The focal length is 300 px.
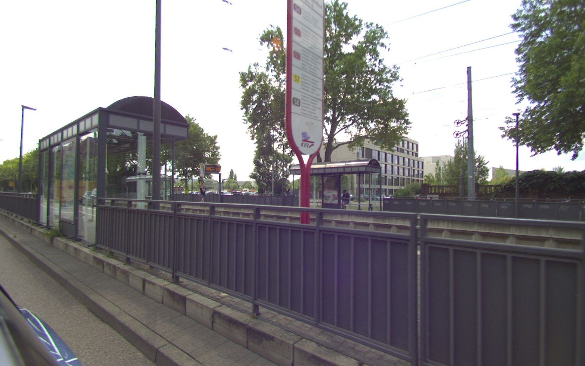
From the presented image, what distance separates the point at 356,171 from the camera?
18.8 m

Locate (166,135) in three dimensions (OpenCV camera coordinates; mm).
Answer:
(-3049, -1143, 7647)

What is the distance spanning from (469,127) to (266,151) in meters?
18.3

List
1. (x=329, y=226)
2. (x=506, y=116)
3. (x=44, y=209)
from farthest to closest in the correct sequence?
(x=506, y=116)
(x=329, y=226)
(x=44, y=209)

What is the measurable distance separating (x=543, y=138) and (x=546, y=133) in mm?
474

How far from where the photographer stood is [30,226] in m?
9.20

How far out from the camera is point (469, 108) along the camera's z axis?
22921mm

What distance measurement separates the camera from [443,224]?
37.8ft

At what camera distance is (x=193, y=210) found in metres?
23.0

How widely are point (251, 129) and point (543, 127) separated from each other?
25586 mm

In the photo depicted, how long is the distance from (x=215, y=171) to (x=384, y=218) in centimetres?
1799

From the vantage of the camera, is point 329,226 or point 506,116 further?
point 506,116

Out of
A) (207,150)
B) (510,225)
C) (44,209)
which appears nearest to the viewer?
(44,209)

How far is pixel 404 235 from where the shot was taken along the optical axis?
11608 mm

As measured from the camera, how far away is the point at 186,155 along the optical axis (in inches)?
1890

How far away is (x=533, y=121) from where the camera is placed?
20.0 m

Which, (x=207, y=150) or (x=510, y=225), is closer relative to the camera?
(x=510, y=225)

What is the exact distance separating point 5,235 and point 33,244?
9.68ft

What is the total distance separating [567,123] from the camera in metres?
17.5

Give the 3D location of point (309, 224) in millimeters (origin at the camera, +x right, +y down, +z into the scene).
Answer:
(1107, 2137, 15717)

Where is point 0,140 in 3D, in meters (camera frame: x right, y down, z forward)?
(-20.38, -2.88, 21.52)

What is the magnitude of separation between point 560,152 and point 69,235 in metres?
29.5

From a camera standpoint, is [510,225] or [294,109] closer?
[294,109]
